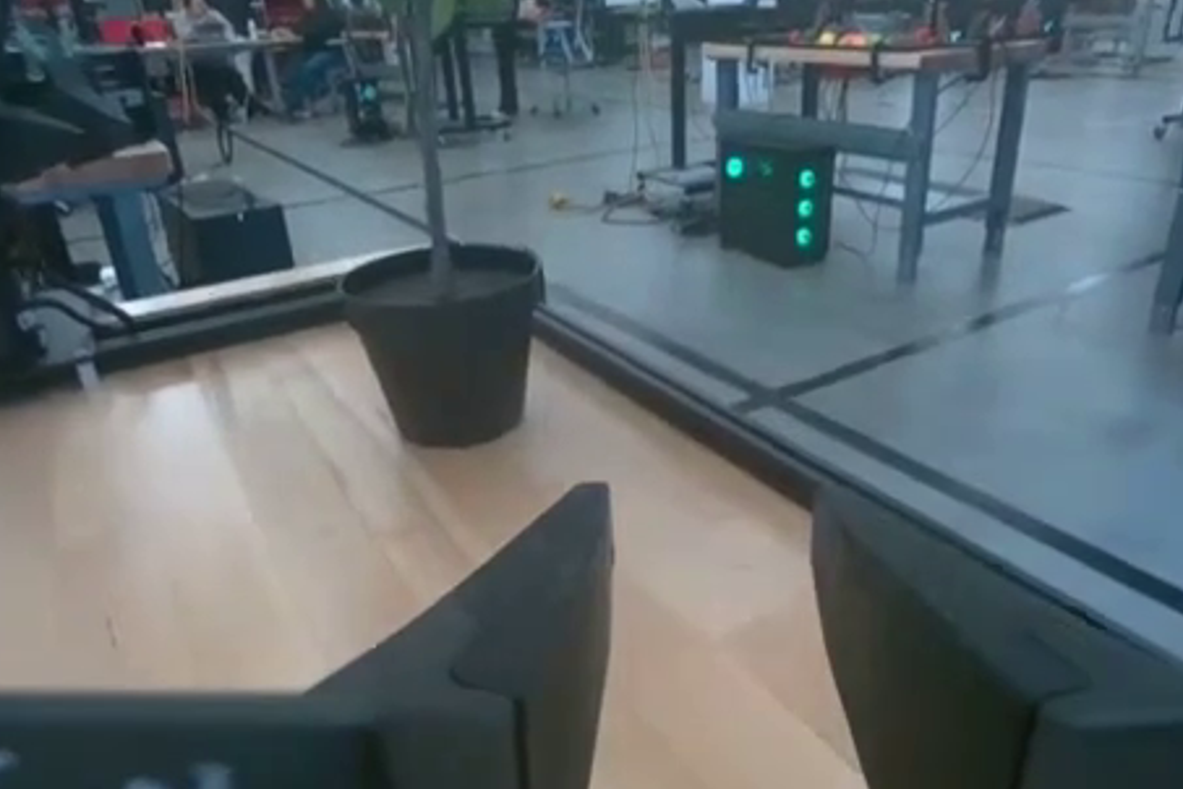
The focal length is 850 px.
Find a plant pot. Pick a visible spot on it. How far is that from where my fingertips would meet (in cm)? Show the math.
Where the fingertips would meet: pixel (710, 552), depth ~ 10.9 cm
Plant pot: pixel (445, 340), depth ~ 47.7 cm
Forward = object depth - fingertip depth = 47.7 - 10.9 = 36.8 cm
Right of the fingertips ~ -11.3 cm
Down from the fingertips ~ -5.6 cm
Straight-line distance = sqrt(forward**2 + right**2 + down**2) = sqrt(36.8**2 + (-11.3)**2 + (-5.6)**2) = 38.9 cm
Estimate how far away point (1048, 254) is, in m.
3.39
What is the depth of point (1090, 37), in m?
4.81
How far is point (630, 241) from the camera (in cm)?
385.9
